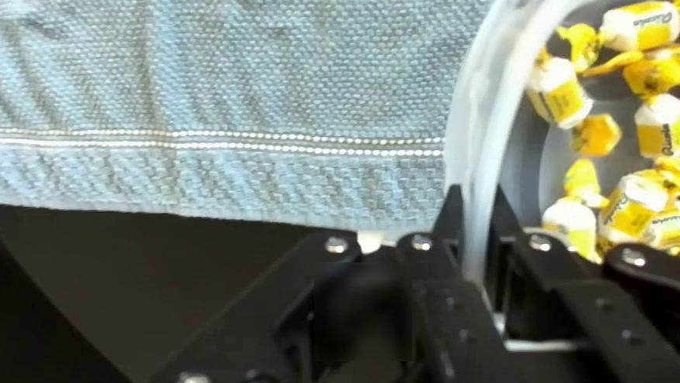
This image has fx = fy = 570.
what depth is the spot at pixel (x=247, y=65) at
Approx. 356mm.
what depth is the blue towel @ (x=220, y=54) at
Approx. 356mm.
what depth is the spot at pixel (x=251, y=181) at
Approx. 396mm.
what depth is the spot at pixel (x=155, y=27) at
Approx. 355mm.
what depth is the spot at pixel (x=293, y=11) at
Approx. 333mm.
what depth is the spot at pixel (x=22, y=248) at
Approx. 486mm.
